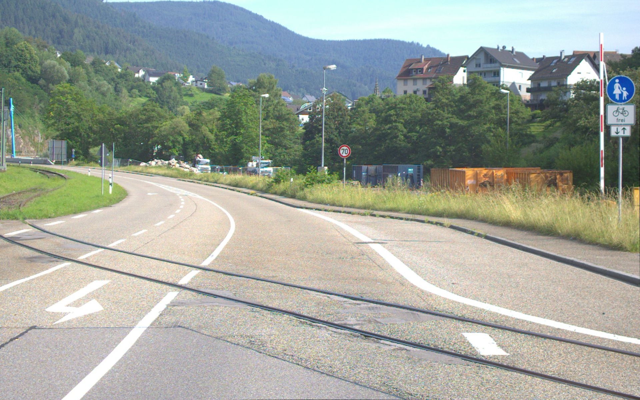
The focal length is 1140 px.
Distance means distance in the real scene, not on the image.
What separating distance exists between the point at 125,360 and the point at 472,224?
2431 centimetres

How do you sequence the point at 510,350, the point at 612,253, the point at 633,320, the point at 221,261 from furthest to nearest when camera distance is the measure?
the point at 612,253
the point at 221,261
the point at 633,320
the point at 510,350

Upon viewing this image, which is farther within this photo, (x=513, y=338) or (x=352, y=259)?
(x=352, y=259)

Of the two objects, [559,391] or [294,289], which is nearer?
[559,391]

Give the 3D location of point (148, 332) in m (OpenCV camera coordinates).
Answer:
(-1.59, 1.27, 10.72)

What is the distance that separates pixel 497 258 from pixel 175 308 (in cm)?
946

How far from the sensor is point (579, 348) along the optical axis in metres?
9.87

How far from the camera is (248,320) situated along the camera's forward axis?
457 inches

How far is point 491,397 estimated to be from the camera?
769cm

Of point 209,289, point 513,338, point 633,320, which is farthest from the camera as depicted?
point 209,289

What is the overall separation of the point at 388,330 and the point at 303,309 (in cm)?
163

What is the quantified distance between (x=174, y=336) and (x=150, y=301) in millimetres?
2909

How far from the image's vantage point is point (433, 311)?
12.4 m

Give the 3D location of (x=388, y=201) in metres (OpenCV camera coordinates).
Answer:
(2.79, 0.23, 45.09)

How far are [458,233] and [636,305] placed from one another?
1584 centimetres

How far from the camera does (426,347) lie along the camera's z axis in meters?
10.0

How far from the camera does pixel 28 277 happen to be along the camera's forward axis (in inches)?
654

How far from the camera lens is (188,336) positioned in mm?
10435

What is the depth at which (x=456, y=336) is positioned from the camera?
1066 centimetres

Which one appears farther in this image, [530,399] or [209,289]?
[209,289]

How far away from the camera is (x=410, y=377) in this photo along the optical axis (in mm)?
8416

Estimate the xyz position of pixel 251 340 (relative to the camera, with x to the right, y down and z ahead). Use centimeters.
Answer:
(-59, 128, 1017)

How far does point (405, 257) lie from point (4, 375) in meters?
13.0
